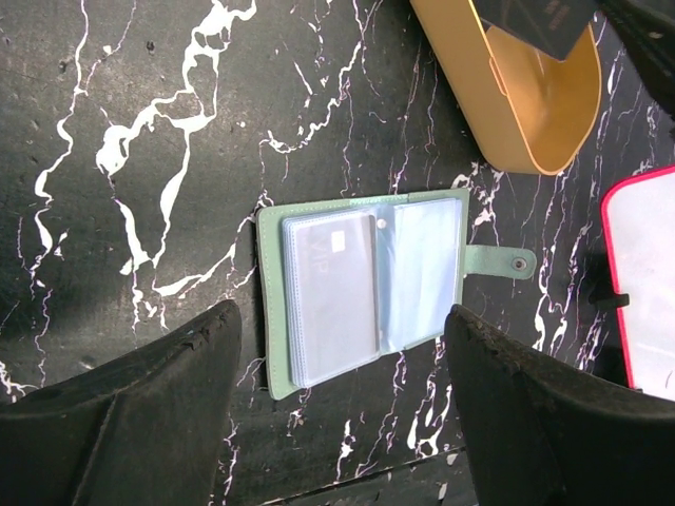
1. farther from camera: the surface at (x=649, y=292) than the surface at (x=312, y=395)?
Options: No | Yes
Yes
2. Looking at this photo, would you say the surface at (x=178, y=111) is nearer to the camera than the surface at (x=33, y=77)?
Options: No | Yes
No
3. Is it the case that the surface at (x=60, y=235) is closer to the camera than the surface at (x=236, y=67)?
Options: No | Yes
Yes
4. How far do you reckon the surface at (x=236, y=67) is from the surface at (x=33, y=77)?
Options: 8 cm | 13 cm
8 cm
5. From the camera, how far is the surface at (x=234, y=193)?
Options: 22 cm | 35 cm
22 cm
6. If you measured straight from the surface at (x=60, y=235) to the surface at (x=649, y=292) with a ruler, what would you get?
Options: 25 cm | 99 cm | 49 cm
49 cm
